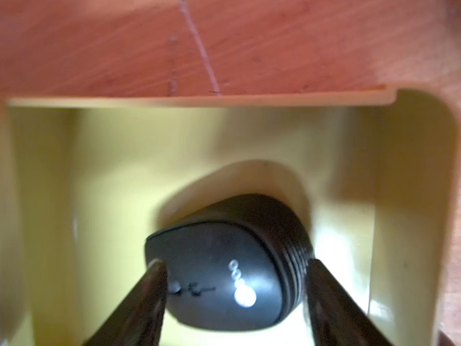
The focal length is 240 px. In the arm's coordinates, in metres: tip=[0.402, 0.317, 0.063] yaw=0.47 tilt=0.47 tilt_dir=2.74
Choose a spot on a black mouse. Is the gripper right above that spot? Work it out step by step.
Black mouse: pixel (237, 253)
Going straight down, the gripper lands at: (249, 257)
Error right in the picture ≈ -0.006 m
Error up in the picture ≈ 0.001 m
Picture right, in the arm's axes = (cos(yaw), sin(yaw)) = (cos(0.47), sin(0.47)) = (0.892, 0.453)
Picture up, in the arm's axes = (-sin(yaw), cos(yaw)) = (-0.453, 0.892)
Move = error right × picture right + error up × picture up = -0.006 × (0.892, 0.453) + 0.001 × (-0.453, 0.892) = (-0.006, -0.002) m
New position = tip + move = (0.402, 0.317) + (-0.006, -0.002) = (0.396, 0.315) m
Distance to move = √((-0.006)² + (-0.002)²) = 0.006 m
Lined up (within 0.02 m)? 0.006 < 0.02, so yes
